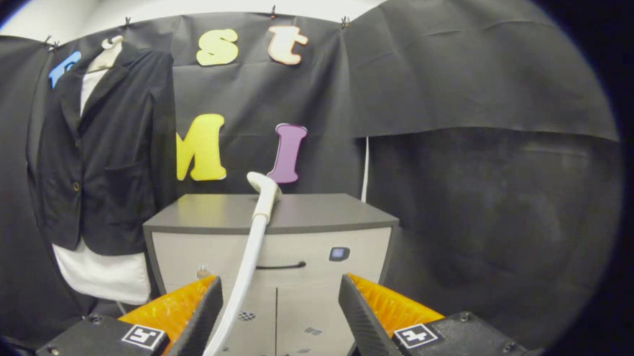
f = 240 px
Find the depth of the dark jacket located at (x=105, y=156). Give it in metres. 0.361 meters
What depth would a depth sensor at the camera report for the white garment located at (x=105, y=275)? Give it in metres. 0.336 meters
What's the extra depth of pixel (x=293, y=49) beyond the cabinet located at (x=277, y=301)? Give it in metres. 0.495 meters
